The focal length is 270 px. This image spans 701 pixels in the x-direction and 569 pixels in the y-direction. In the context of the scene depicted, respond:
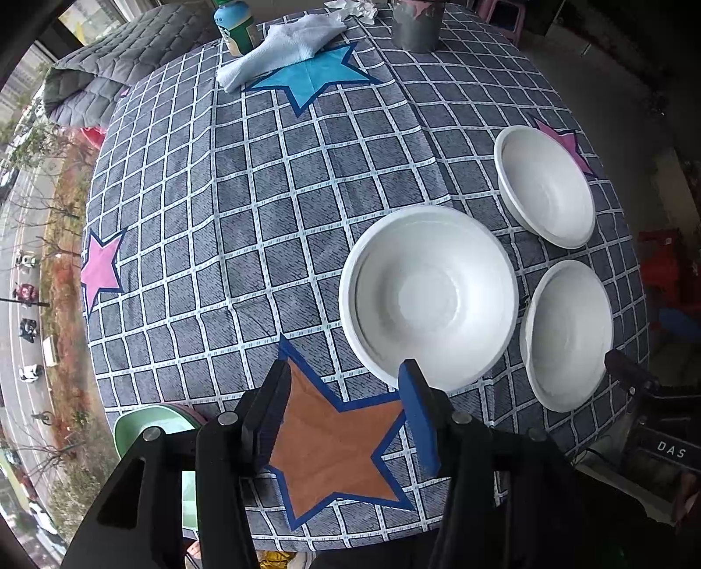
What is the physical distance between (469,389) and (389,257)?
0.138m

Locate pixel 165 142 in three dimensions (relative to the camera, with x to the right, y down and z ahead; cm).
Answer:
(-23.9, -20.9, 25.6)

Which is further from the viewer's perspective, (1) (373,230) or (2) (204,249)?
(2) (204,249)

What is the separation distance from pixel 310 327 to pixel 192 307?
0.120 metres

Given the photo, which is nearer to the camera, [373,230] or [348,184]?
[373,230]

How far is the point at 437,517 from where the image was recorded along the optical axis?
0.646ft

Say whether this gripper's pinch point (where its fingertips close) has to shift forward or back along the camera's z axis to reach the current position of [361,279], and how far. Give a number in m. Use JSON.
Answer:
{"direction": "forward", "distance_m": 0.060}

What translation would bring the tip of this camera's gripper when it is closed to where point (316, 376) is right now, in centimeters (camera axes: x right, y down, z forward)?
(-2.3, 3.2, 9.0)

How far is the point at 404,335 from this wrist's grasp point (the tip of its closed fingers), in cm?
9.0

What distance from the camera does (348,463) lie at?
21.1cm

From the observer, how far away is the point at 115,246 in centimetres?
24.2

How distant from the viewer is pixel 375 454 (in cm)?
21.1

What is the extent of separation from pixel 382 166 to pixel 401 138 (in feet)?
0.146

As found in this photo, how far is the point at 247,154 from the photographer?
245 millimetres

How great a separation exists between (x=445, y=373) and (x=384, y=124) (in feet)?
0.818

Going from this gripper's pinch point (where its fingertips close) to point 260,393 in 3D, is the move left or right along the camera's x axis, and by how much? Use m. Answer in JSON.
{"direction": "left", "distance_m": 0.029}

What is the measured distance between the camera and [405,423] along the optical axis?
0.698ft

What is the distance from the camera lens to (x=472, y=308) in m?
0.202

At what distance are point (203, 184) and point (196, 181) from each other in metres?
0.013

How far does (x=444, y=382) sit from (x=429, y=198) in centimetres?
16.2

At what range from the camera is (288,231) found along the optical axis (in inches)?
9.17

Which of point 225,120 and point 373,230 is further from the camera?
point 225,120

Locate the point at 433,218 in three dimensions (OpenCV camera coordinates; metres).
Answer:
(0.064, -0.058, 0.182)

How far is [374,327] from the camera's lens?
0.196 metres

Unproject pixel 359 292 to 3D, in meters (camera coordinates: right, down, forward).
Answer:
(0.011, -0.004, 0.189)
